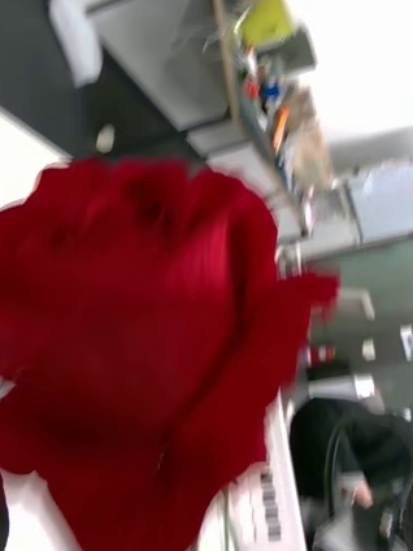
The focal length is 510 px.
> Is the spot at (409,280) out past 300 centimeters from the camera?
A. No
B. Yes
B.
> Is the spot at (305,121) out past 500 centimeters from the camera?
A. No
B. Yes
A.
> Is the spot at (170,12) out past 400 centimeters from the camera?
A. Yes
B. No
B.
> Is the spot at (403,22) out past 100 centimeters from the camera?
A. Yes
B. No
A.
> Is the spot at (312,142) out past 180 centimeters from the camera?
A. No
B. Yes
B.
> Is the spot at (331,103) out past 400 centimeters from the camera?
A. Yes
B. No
B.
